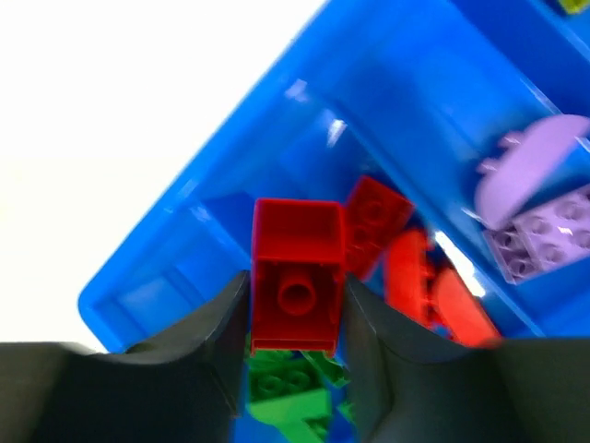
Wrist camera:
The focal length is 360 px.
Q1. Looking at the image, does the purple lego near (546,239) sit to the right of the end effector?
A1. yes

Q2. Ignoring left-right and up-down, how far ahead of the fingers along the gripper's pointing direction is the purple lego near (546,239) (centimeters)?
A2. 3.2 cm

Q3. What's the lateral misalignment of the green square plastic brick near (288,392) relative to the jaws (centimeters)?
A3. left: 0.6 cm

